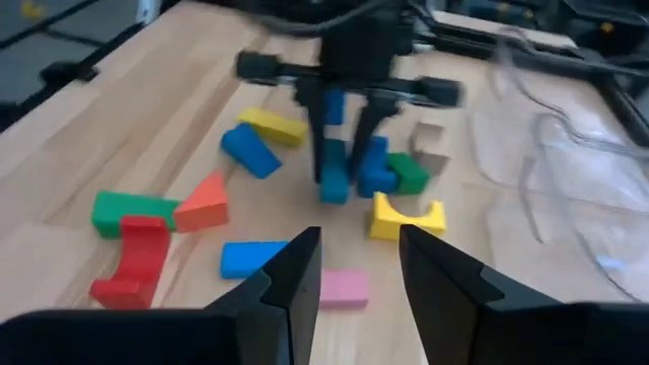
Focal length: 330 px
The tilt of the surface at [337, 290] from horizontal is 1°.
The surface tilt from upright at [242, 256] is 87°.
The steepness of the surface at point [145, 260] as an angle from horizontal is 17°.
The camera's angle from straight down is 42°.
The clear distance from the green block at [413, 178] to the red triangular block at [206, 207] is 15.8 centimeters.
